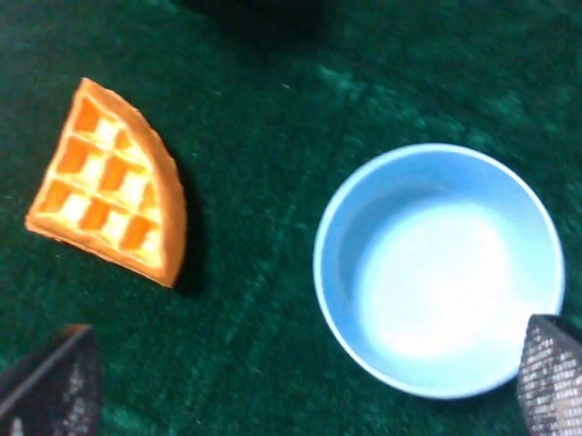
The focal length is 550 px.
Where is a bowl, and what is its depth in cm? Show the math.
Location: (321, 263)
Endpoints: (366, 370), (505, 166)
Size in the image = sqrt((505 - 366)^2 + (370 - 166)^2) = 247 px
Real size ≈ 11.4 cm
Depth = focal length * real size / size in the image = 550 * 11.4 / 247 = 25.4 cm
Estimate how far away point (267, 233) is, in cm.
31.1
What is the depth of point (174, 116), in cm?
31.4
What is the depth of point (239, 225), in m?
0.312
